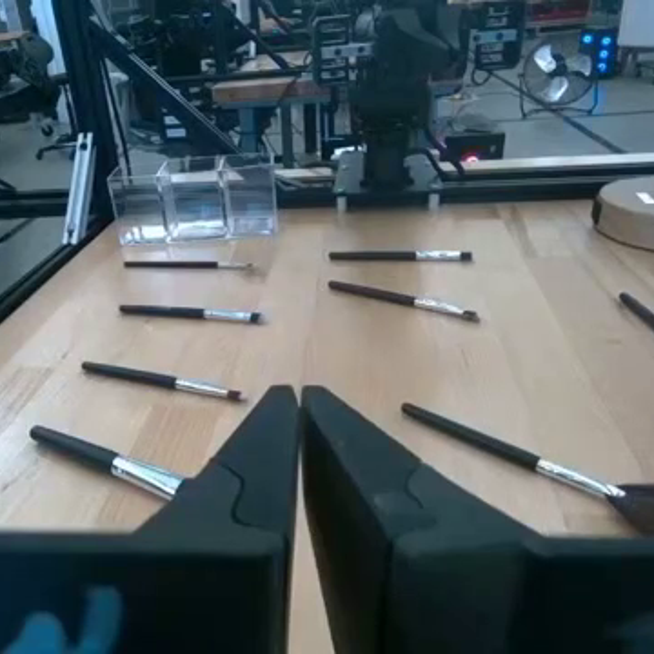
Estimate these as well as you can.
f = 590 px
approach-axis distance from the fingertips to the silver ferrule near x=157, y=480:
7in
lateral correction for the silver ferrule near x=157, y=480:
Left
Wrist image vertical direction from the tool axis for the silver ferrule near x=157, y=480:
Down
